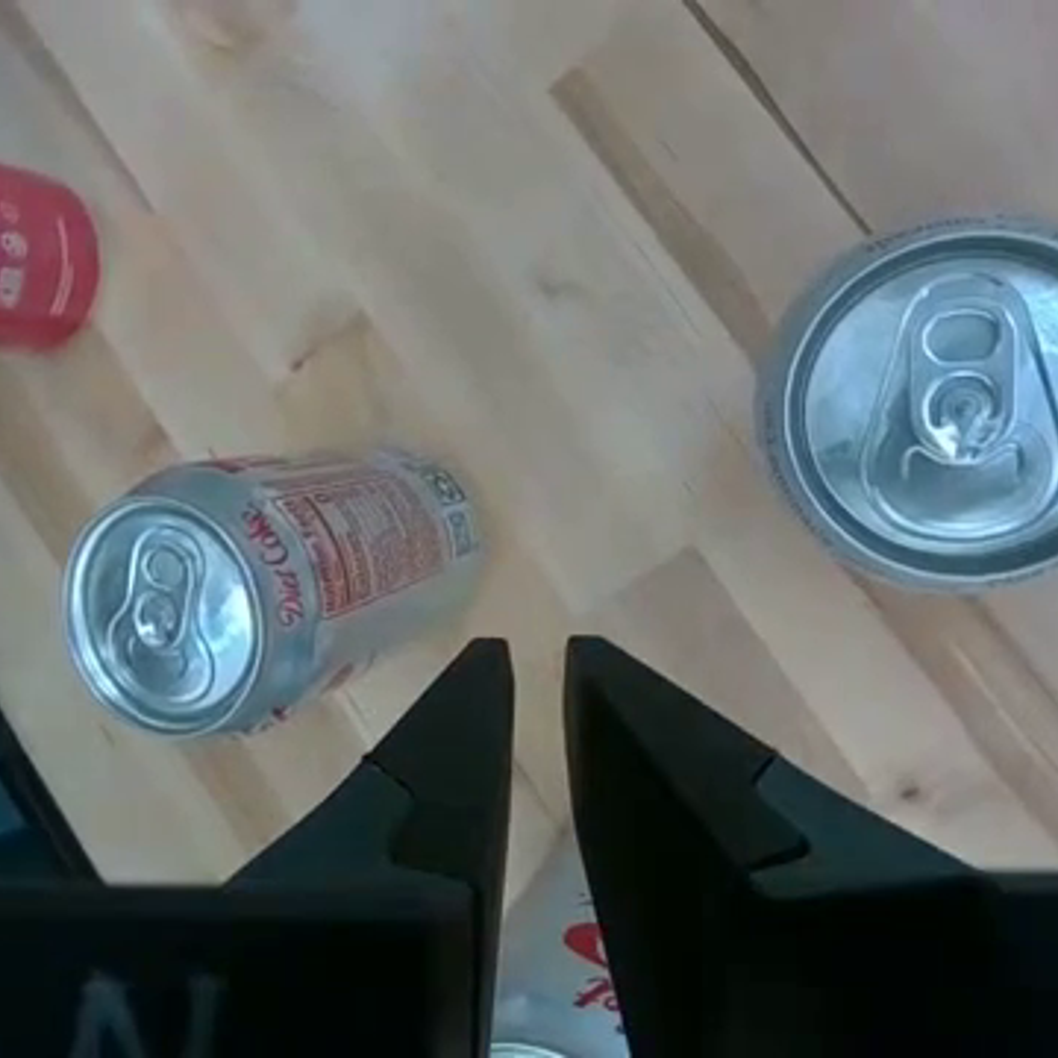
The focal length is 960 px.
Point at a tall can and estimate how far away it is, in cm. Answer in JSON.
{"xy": [263, 568], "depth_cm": 20.2}
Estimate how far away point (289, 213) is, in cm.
32.1
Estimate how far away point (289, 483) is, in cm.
22.3
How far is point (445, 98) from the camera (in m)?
0.297
